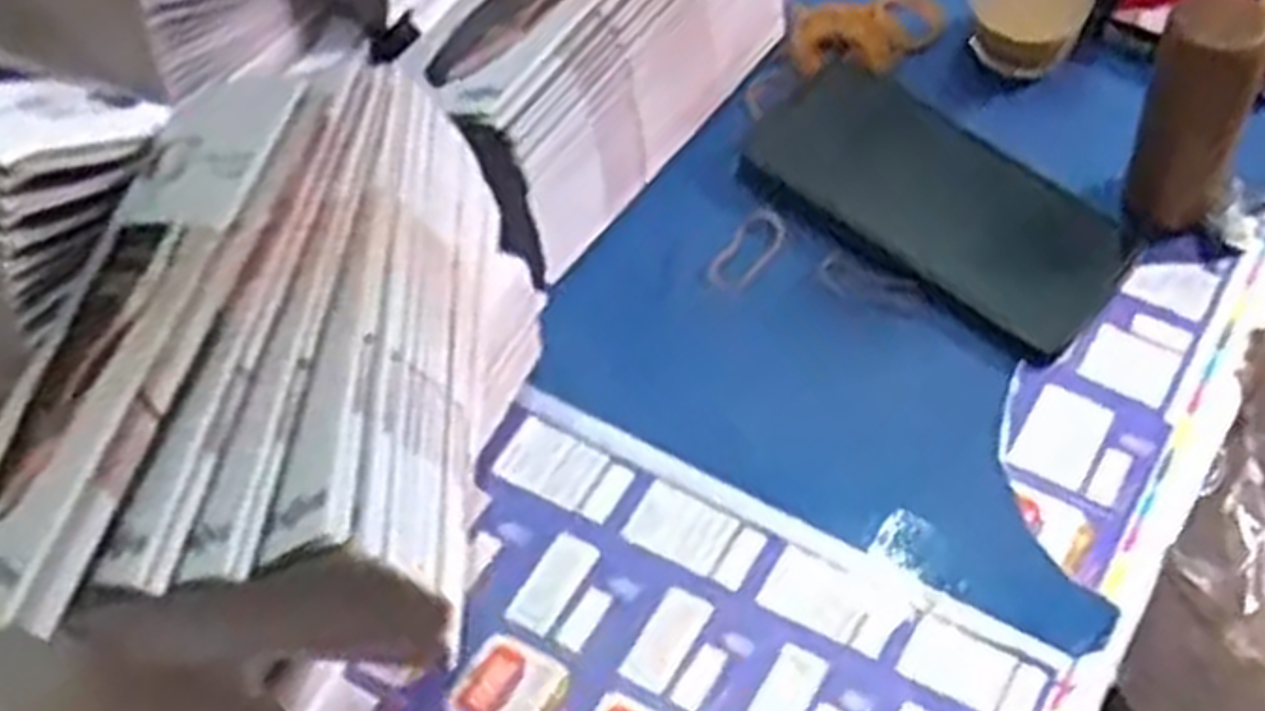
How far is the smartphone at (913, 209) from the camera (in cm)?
64.1
